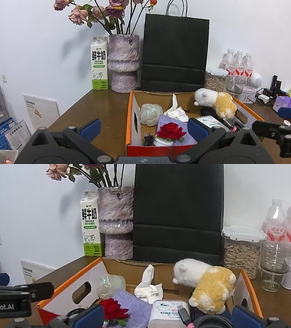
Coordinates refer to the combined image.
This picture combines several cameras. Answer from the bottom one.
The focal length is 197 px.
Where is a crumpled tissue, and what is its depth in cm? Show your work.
Location: (149, 287)
Edges: (141, 280), (163, 291)
Size in pixels = sqrt((163 - 141)**2 + (291 - 280)**2) = 25 px
Actual size ~ 5.2 cm
Depth = focal length * actual size / size in pixels = 197 * 5.2 / 25 = 41.0 cm
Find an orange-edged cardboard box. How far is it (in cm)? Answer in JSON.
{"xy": [252, 293], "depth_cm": 29.9}
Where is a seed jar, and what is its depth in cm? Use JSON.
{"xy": [242, 251], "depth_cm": 49.2}
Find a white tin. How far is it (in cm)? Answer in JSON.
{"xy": [167, 317], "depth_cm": 28.8}
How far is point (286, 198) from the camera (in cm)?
49.7
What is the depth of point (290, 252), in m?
0.468
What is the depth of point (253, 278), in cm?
50.9
